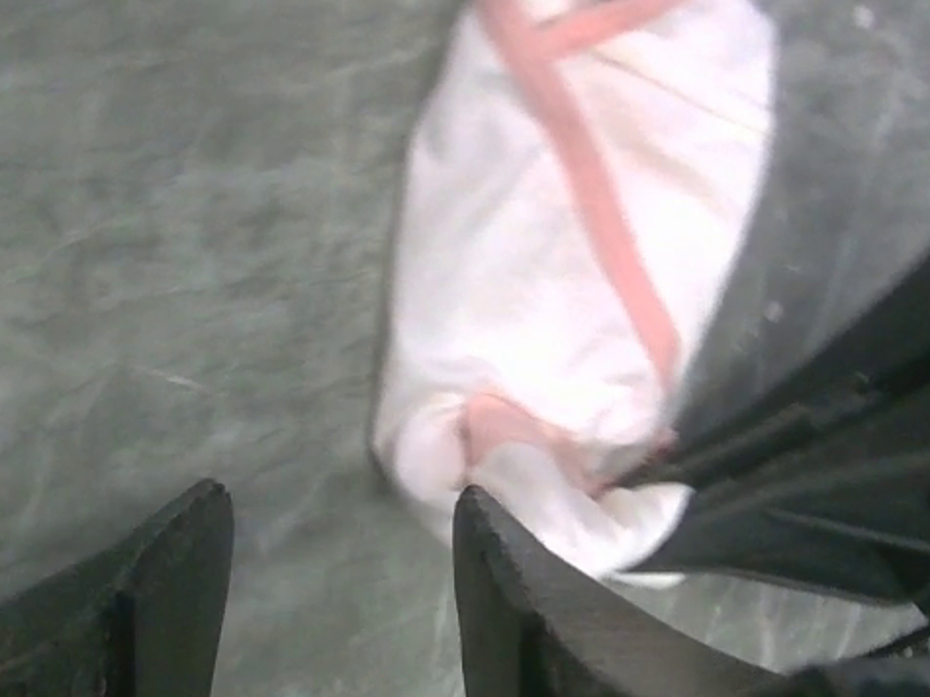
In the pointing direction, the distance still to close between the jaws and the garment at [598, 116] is 8.9 centimeters.
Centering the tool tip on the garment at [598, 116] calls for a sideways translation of 5.6 centimeters right.
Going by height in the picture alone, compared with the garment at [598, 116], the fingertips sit lower.
